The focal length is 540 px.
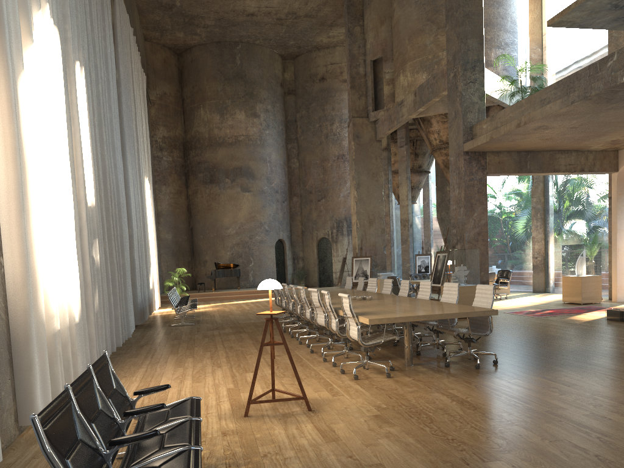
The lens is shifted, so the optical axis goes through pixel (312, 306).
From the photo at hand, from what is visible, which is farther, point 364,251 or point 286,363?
point 364,251

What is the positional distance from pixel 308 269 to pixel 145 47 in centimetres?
1253

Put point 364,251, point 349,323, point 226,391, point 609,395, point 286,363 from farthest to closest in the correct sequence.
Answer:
1. point 364,251
2. point 286,363
3. point 349,323
4. point 226,391
5. point 609,395

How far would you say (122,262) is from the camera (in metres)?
10.7

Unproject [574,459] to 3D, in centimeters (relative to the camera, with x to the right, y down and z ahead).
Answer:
(179, 104, 365)

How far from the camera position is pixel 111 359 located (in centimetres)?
879

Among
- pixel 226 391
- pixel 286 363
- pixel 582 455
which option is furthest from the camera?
pixel 286 363

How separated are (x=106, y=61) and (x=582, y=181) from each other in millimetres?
33775

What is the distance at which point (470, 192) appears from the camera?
12.8 metres

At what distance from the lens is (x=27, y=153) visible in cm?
498

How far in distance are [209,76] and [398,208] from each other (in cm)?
1146

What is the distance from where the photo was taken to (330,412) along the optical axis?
200 inches

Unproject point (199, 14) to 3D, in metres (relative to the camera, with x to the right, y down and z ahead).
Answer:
(-4.52, -11.74, 21.53)

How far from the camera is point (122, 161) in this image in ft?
42.6

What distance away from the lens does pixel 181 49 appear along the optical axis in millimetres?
24933

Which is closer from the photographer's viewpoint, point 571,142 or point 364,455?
point 364,455

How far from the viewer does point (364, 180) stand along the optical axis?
63.6 feet

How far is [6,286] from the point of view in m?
4.74

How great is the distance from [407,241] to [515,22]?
7.34 m

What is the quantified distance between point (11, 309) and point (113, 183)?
20.1 feet

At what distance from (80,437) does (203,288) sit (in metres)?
23.5

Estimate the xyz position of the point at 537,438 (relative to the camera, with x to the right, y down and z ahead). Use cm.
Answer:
(172, 101, 410)
